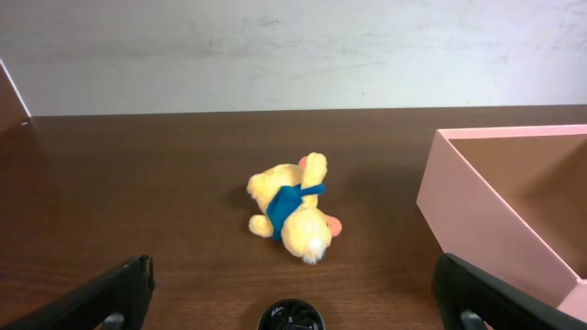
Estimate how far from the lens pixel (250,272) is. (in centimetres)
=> 29.6
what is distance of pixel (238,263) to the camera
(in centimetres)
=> 30.6
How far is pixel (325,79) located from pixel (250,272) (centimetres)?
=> 42.2
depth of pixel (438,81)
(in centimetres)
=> 59.6
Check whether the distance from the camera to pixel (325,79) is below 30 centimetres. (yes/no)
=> no
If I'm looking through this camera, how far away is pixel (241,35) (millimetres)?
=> 547
